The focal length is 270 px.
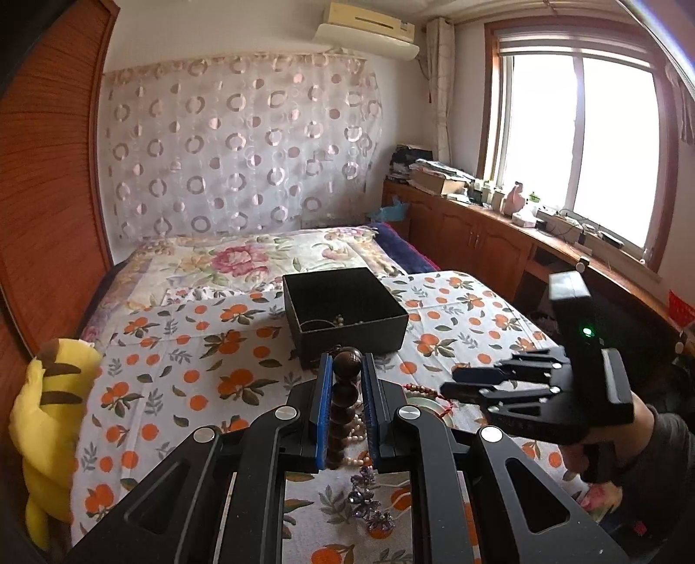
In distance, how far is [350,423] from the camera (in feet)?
0.396

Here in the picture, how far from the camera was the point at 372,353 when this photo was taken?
315mm

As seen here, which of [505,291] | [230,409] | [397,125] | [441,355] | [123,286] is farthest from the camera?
[397,125]

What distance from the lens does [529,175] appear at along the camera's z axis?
1.452 m

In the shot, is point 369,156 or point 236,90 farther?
point 369,156

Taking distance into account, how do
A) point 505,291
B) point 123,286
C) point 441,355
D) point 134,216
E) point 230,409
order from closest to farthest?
point 230,409
point 441,355
point 123,286
point 505,291
point 134,216

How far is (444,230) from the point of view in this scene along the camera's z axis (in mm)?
1718

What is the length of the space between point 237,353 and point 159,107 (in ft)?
6.912

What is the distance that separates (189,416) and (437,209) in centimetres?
186.8

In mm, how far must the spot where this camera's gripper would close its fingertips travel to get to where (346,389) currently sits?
15

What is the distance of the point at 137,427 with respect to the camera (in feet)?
0.612

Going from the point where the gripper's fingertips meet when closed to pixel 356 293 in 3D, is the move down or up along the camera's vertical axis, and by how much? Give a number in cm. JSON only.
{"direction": "up", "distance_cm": 3.7}

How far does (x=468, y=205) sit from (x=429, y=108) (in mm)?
1123

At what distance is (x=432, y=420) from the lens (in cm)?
7.2

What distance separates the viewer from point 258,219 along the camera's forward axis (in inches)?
79.78

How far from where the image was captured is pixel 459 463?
0.205 feet

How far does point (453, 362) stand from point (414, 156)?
2115 mm

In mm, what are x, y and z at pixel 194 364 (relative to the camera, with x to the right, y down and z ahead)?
(-184, 83, 277)

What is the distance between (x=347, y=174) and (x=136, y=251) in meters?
1.701

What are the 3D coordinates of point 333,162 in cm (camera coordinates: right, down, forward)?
(-11.3, -109.3, 199.8)

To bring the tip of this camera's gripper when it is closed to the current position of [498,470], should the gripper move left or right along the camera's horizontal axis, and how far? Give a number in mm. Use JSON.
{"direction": "right", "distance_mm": 39}

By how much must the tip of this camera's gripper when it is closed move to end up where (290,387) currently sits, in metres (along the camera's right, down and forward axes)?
(-0.060, 0.063, 0.140)

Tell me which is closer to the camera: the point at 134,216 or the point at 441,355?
the point at 441,355

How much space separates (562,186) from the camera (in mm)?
1225

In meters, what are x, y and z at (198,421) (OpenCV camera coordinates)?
(-0.147, 0.125, 0.214)

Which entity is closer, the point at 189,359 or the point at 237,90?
the point at 189,359

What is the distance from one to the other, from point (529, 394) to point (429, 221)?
6.071ft
